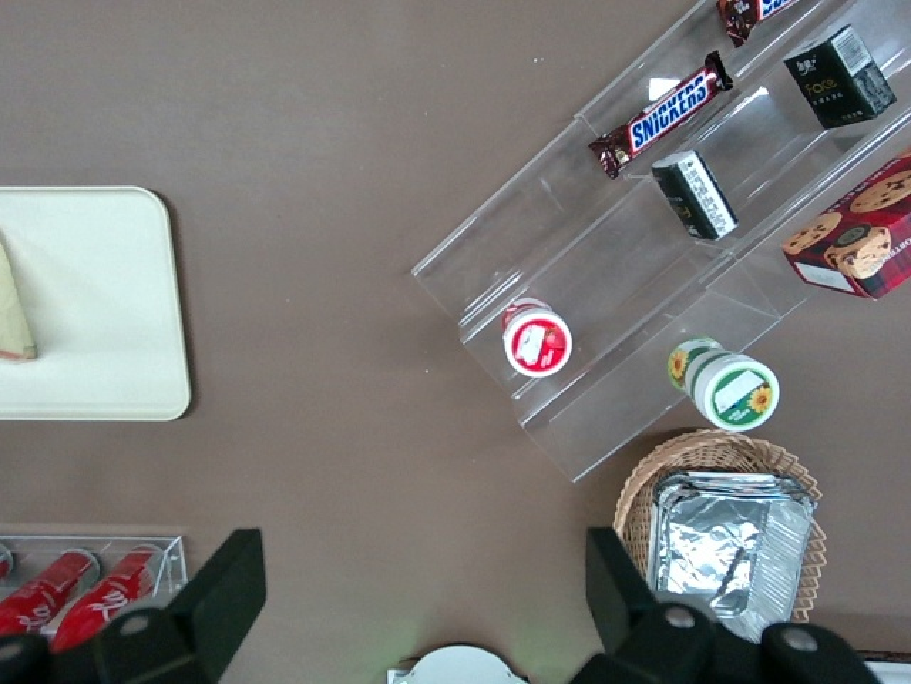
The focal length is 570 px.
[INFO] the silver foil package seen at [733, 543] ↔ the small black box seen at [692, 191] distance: 15.0 inches.
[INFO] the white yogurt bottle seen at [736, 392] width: 1.9 inches.
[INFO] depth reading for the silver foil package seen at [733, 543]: 23.3 inches.
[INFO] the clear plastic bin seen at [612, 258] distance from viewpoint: 23.4 inches.
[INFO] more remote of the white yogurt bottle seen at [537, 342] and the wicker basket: The wicker basket.
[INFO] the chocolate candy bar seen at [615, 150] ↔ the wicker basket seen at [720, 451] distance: 13.9 inches.
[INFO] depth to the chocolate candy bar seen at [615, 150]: 19.7 inches.
